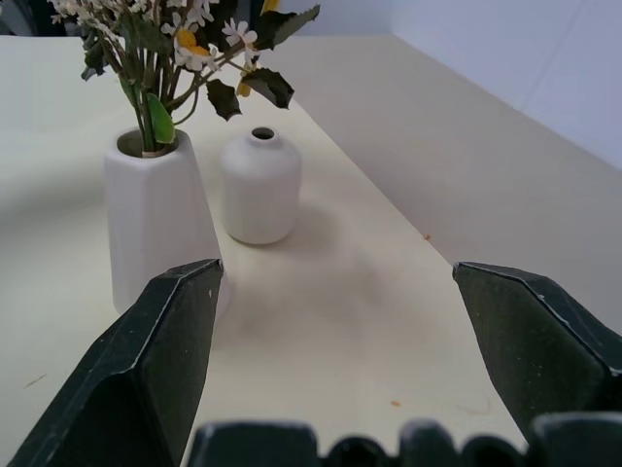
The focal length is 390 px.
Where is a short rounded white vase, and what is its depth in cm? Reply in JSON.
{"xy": [259, 162], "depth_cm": 30.1}
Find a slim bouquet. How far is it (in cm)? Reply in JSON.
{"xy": [152, 41], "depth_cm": 16.4}
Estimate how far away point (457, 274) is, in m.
0.101
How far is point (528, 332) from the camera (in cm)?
7.3
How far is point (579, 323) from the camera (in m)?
0.065
